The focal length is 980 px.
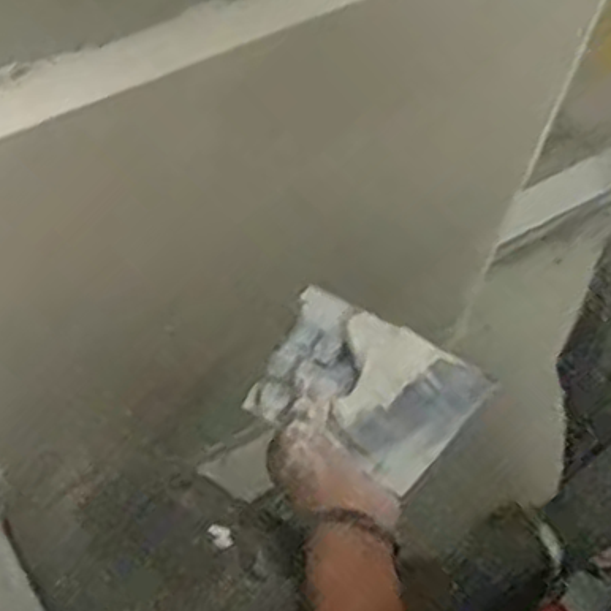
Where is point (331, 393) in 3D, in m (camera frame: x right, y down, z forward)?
(0.017, 0.056, 0.622)

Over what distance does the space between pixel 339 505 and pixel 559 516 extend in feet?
0.673

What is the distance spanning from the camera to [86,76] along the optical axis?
508 mm

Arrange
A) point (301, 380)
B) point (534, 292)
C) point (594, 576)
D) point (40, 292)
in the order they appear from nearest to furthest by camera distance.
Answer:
point (594, 576) → point (301, 380) → point (40, 292) → point (534, 292)

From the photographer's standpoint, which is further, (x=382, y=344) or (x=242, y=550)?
(x=382, y=344)

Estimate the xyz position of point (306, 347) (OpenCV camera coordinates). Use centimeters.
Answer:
(0.1, 2.8, 64.7)

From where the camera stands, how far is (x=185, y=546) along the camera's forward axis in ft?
1.873

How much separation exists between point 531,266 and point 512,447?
9.53 inches

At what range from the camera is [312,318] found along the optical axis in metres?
0.660

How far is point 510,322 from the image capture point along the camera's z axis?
112.7 centimetres

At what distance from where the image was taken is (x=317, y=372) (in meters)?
0.632

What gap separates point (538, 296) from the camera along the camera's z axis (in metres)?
1.160

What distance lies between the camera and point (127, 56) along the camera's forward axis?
0.514m

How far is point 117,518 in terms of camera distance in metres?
0.579

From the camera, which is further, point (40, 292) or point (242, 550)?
point (40, 292)

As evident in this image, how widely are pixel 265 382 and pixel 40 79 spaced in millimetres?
242

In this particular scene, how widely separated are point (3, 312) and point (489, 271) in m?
0.585

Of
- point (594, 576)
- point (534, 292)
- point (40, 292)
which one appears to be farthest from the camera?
point (534, 292)

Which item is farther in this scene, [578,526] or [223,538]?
[578,526]

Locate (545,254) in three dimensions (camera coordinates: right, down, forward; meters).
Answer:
(0.291, -0.062, 1.194)

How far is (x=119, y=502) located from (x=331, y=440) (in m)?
0.132

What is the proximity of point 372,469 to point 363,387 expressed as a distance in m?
0.054

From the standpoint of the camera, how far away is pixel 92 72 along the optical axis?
0.509 m
